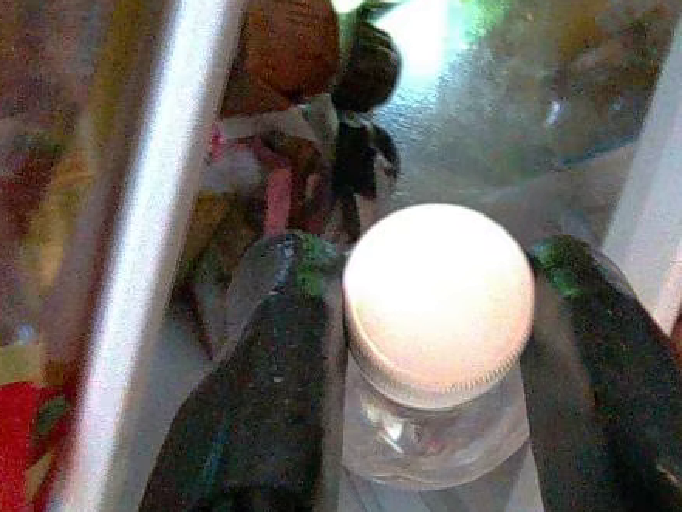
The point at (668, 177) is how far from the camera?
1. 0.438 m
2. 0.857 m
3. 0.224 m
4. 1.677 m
3
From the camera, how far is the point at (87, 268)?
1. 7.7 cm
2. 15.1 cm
2
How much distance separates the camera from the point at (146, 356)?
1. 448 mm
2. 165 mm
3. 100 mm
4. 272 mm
2
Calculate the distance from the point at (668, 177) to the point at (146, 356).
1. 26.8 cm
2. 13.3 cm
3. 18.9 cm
3
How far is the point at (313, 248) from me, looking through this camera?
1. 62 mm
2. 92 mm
2
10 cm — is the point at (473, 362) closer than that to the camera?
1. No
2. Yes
2
